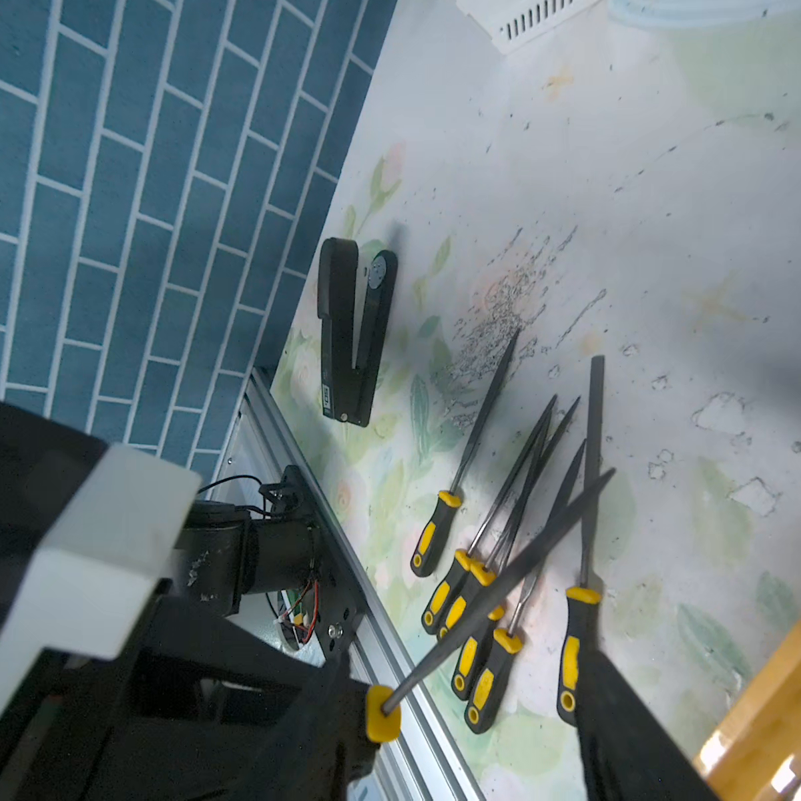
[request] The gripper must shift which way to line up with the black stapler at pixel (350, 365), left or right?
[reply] left
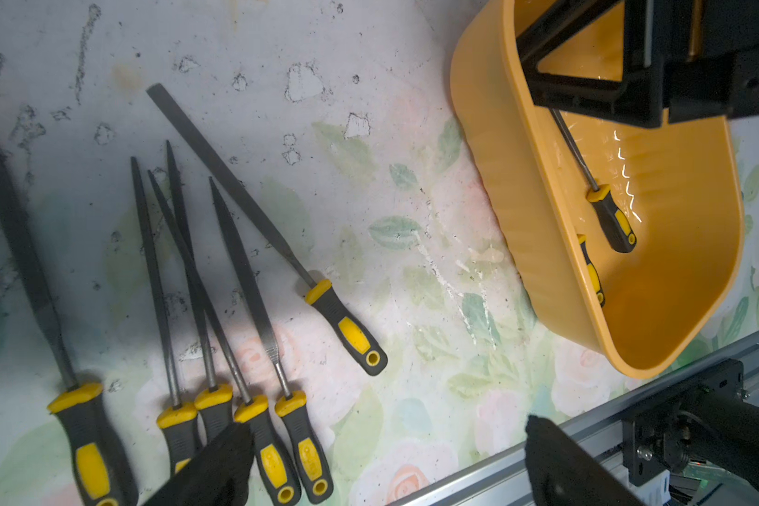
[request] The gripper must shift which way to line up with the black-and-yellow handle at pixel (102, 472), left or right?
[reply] left
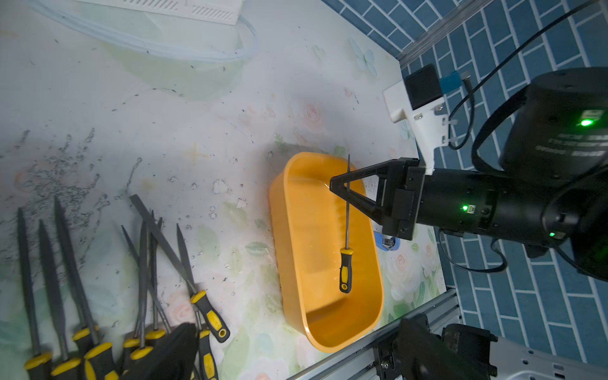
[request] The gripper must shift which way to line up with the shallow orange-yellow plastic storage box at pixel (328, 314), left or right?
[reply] right
